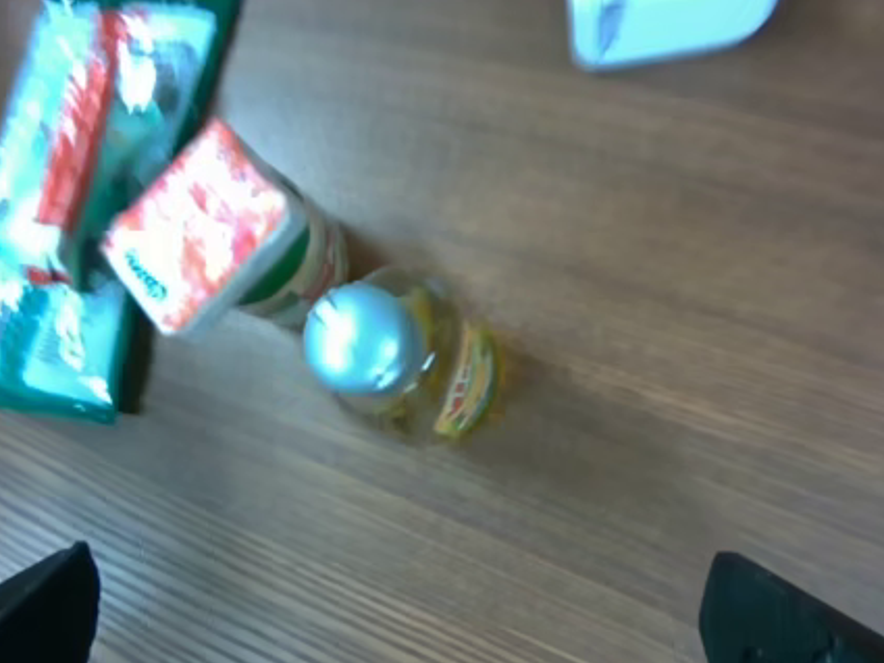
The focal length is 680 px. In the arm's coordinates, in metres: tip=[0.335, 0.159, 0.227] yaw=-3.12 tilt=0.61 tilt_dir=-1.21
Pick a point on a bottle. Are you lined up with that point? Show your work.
Bottle: at (398, 352)
Spot straight below the gripper: (513, 480)
Offset right in the image ≈ -0.020 m
Offset up in the image ≈ 0.044 m
Image right, in the arm's axes = (cos(yaw), sin(yaw)) = (cos(-3.12), sin(-3.12)) = (-1.000, -0.022)
Image up, in the arm's axes = (-sin(yaw), cos(yaw)) = (0.022, -1.000)
Move = offset right · image right + offset up · image up = -0.020 · (-1.000, -0.022) + 0.044 · (0.022, -1.000) = (0.021, -0.044) m
Target = tip + move = (0.335, 0.159) + (0.021, -0.044) = (0.356, 0.115) m
Length of the move = √(0.021² + (-0.044)²) = 0.049 m
Lined up (within 0.02 m)? 0.049 ≥ 0.02, so no
